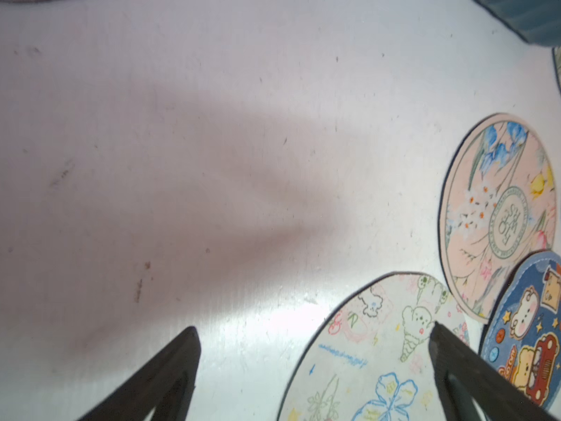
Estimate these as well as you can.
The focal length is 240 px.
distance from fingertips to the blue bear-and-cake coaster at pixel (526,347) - 0.281 metres
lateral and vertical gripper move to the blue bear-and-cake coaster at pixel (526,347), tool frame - right: 0.223 metres, down: 0.143 metres
